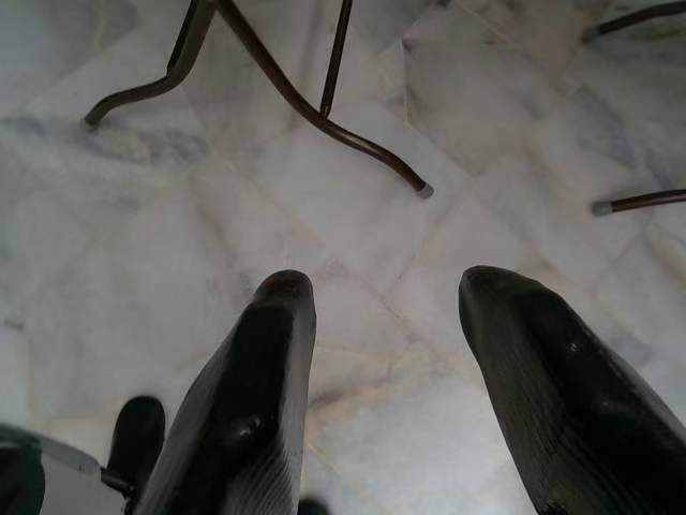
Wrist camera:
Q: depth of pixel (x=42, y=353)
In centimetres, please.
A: 67.4 cm.
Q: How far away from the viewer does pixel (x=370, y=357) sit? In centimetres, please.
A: 69.8 cm.
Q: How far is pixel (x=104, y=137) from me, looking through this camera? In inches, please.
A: 31.9 in.
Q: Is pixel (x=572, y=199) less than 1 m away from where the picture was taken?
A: Yes.
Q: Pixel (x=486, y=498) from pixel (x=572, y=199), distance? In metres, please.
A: 0.549 m.
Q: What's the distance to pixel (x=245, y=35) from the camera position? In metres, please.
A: 0.541 m.
